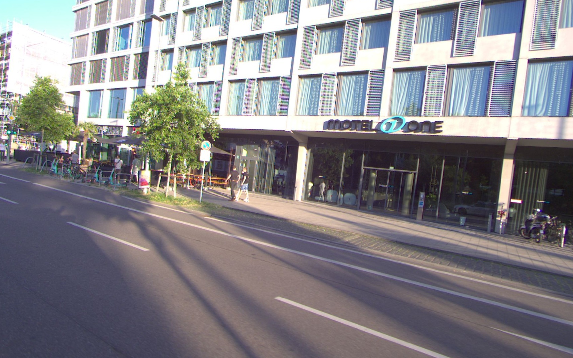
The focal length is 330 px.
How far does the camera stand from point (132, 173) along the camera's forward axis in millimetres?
20967

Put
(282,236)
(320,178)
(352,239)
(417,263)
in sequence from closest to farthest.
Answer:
1. (417,263)
2. (282,236)
3. (352,239)
4. (320,178)

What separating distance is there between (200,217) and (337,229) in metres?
5.11

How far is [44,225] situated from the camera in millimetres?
7030

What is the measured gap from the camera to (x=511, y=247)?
12.0m

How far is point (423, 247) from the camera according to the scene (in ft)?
34.3

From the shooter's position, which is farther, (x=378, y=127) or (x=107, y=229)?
(x=378, y=127)

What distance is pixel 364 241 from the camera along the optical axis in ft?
35.1

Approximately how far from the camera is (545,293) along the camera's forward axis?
703 cm

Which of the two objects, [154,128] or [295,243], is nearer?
[295,243]

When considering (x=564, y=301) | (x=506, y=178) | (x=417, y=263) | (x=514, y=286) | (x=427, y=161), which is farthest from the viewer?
(x=427, y=161)

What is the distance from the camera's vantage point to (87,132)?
85.7 ft

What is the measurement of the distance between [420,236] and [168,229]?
29.6ft

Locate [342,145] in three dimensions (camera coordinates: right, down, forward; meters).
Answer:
(3.53, -2.04, 20.64)

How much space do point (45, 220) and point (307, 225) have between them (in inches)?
322

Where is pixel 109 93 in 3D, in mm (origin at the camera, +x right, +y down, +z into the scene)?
(-18899, -8822, 35686)

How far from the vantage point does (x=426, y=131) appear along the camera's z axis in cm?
1580

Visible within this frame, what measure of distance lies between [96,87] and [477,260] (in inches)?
1551

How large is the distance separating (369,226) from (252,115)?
1159cm

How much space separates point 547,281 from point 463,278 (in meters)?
2.47

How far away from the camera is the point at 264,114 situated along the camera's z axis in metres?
21.8

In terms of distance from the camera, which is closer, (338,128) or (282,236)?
(282,236)

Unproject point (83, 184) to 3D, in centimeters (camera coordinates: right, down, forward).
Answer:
(-1178, 32, 1925)
